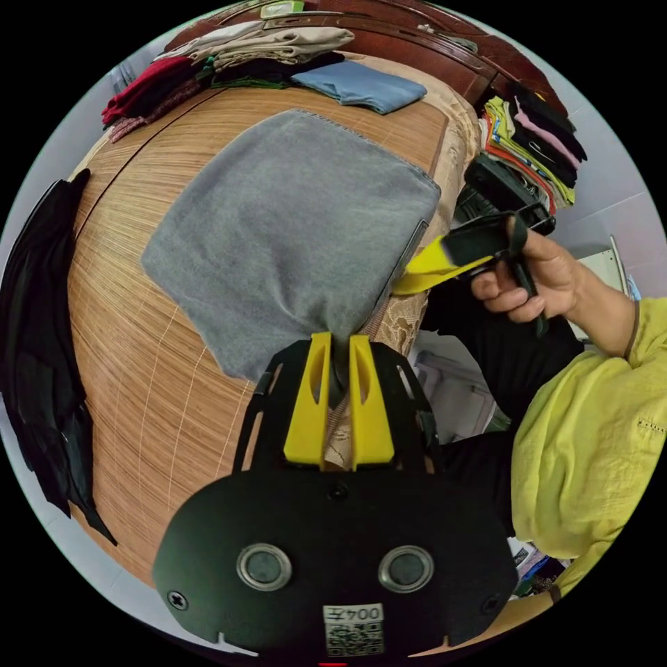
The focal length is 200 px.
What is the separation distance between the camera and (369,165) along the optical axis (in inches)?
7.63

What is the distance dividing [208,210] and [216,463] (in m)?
0.326

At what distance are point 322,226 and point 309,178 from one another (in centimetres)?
7.7

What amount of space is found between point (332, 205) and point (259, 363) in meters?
0.200

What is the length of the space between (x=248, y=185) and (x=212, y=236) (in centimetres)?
7.9

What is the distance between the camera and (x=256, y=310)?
0.200 m

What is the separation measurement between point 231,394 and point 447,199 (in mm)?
469

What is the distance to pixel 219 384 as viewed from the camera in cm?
21.1

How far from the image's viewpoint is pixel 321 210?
7.92 inches

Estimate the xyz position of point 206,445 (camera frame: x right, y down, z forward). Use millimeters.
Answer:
(-172, 138, 205)

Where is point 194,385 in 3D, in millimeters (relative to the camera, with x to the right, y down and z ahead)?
(-180, 56, 207)

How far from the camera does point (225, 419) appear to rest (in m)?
0.210

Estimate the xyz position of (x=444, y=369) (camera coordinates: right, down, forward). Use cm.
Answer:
(41.2, 11.2, 68.5)

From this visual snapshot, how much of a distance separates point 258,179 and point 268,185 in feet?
0.061

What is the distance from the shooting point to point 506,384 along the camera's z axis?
261 mm

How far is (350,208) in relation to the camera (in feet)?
0.668

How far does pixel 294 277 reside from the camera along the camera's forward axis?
19.9cm

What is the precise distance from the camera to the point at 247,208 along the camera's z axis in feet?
0.614
